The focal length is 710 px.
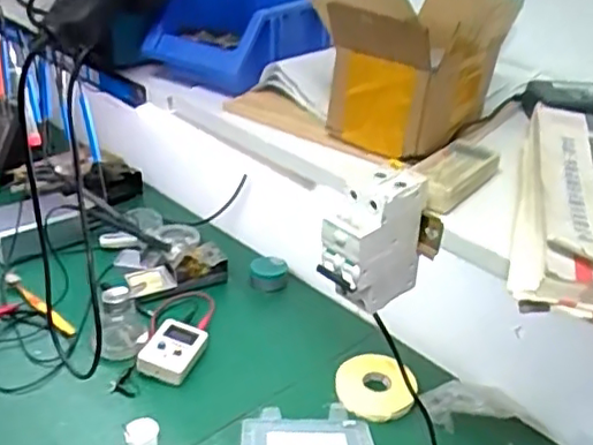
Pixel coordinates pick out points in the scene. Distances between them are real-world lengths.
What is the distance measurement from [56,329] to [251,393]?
0.325 m

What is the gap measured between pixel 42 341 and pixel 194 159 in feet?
1.851

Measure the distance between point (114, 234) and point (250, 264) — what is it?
10.06 inches

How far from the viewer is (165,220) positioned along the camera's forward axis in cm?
141.2

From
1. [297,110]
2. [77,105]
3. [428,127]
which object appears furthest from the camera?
[77,105]

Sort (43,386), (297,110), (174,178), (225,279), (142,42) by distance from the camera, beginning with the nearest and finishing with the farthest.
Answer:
(297,110) < (142,42) < (43,386) < (225,279) < (174,178)

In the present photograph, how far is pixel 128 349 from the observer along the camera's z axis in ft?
3.459

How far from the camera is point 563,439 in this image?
881 mm

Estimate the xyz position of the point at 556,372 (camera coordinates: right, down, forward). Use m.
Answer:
(0.333, 0.192, 0.894)

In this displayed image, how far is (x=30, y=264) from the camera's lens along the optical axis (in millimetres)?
1229

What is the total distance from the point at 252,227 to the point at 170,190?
0.317 metres

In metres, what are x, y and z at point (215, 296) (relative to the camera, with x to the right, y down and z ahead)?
(-0.138, 0.127, 1.212)

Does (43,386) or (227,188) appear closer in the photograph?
(43,386)

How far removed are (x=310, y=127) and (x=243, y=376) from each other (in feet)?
1.805

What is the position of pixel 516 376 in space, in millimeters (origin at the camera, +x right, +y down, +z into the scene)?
(295, 206, 938)

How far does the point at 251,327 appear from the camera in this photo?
1.166m

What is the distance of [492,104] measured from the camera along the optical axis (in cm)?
68.2

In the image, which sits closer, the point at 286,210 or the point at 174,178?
the point at 286,210

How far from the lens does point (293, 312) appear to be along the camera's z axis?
119.2 cm

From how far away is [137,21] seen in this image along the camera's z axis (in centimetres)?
67.9

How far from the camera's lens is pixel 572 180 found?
0.515 metres

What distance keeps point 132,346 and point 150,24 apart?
20.96 inches

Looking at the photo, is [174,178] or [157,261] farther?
[174,178]
